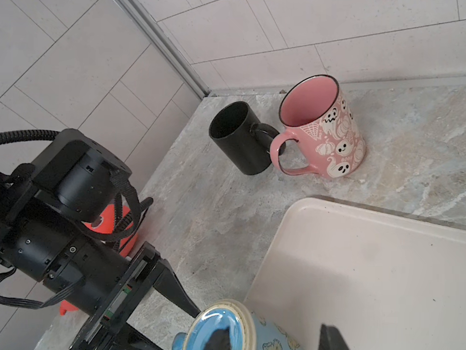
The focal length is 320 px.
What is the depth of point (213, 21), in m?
0.677
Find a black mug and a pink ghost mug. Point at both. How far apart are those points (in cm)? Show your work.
Black mug: at (240, 133), depth: about 52.0 cm
Pink ghost mug: at (324, 129), depth: about 41.2 cm
Gap in the image plane: about 11.9 cm
Depth gap = 52.0 - 41.2 = 10.8 cm
Straight-line distance = sqrt(gap in the image plane^2 + depth gap^2) = sqrt(11.9^2 + 10.8^2) = 16.1 cm
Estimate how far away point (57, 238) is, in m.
0.309
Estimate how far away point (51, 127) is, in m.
0.675
